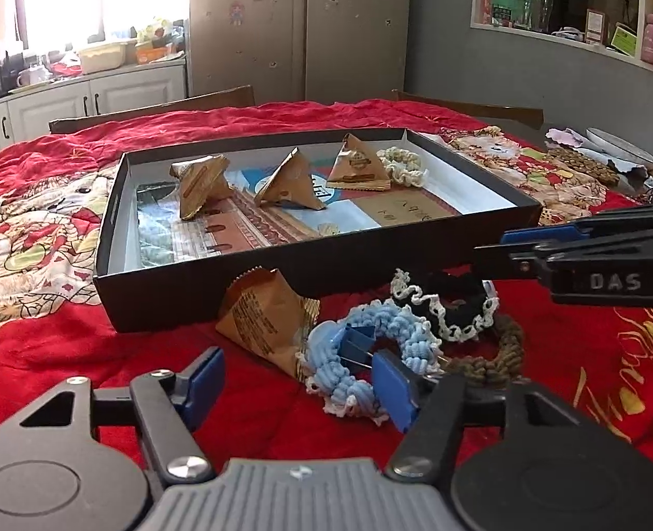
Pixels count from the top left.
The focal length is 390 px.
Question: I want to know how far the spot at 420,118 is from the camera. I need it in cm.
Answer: 64.8 cm

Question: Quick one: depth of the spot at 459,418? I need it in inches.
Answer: 3.1 in

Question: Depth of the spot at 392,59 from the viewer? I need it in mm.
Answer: 1493 mm

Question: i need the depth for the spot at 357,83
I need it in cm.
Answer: 149.8 cm

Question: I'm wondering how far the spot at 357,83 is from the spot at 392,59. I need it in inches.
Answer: 8.0 in

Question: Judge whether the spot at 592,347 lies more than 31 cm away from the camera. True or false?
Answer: False

